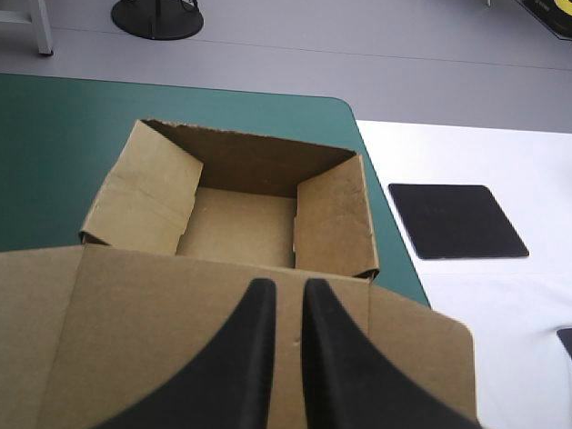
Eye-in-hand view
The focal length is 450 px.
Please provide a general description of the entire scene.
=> An open, empty cardboard box with its flaps spread stands on a dark green surface, with dark gripper fingers visible at the bottom of the view. To the right, a flat black square lies on a white surface. A grey floor and a round black base are visible in the background.
How big is the depth gap between the spot at pixel (344, 88) and the spot at pixel (30, 201) in cm? Leave out the unit.
=> 164.1
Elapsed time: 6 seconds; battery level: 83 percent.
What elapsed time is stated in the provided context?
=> The stated elapsed time is 6 seconds.
Is the distance from the camera to the box near (241, 231) smaller than the distance from the camera to the black square mat near (456, 222)? Yes or no?
=> yes
What is the distance between the box near (241, 231) and the black square mat near (456, 222), measured point to point in cm? Leave out the unit.
=> 36.1
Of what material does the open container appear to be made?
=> The open container appears to be made of brown cardboard.
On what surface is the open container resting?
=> A dark green, flat surface.
